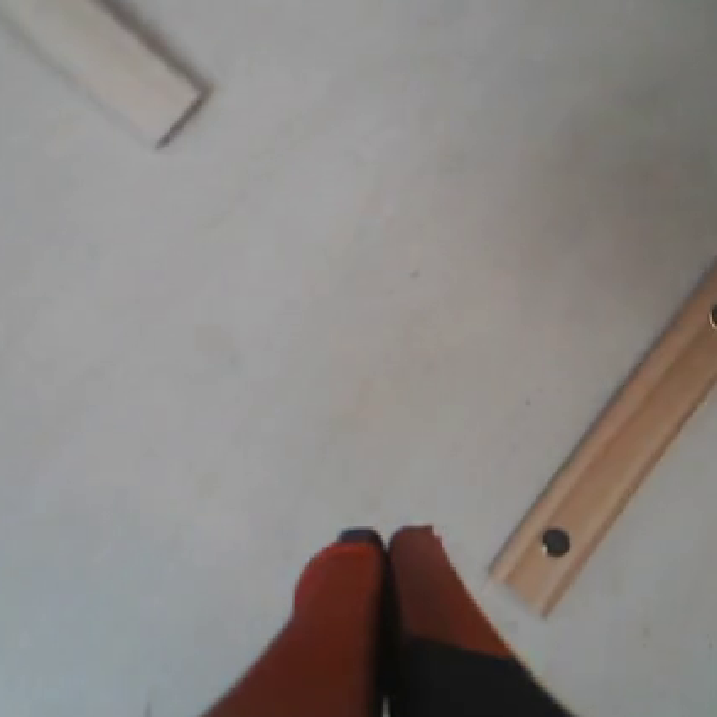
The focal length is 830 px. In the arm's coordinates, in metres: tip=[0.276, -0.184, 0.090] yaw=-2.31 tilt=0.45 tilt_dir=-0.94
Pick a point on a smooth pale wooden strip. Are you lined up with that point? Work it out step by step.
Smooth pale wooden strip: at (631, 434)
Spot straight below the gripper: (346, 516)
Offset right in the picture ≈ 0.078 m
Offset up in the picture ≈ 0.023 m
Picture right, in the arm's axes = (cos(yaw), sin(yaw)) = (cos(-2.31), sin(-2.31)) = (-0.674, -0.739)
Picture up, in the arm's axes = (-sin(yaw), cos(yaw)) = (0.739, -0.674)
Move = offset right × picture right + offset up × picture up = 0.078 × (-0.674, -0.739) + 0.023 × (0.739, -0.674) = (-0.036, -0.073) m
Target = tip + move = (0.276, -0.184) + (-0.036, -0.073) = (0.240, -0.257) m
Length of the move = √((-0.036)² + (-0.073)²) = 0.081 m
Lined up (within 0.02 m)? 0.081 ≥ 0.02, so no
